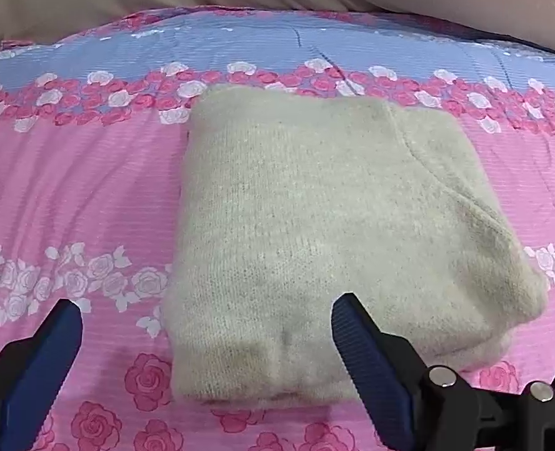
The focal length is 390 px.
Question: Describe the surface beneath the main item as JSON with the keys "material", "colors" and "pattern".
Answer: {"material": "fabric", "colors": ["pink", "blue", "white"], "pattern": "roses"}

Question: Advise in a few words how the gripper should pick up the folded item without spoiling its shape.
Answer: Grip several layers gently, lift slowly

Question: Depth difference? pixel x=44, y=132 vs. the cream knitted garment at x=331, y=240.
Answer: 16.8 centimeters

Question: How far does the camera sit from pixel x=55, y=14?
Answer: 56.0 centimeters

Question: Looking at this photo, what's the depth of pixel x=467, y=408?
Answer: 7.1 centimeters

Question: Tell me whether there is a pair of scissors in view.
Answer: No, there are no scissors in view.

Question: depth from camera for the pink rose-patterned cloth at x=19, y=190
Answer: 31.9 centimeters

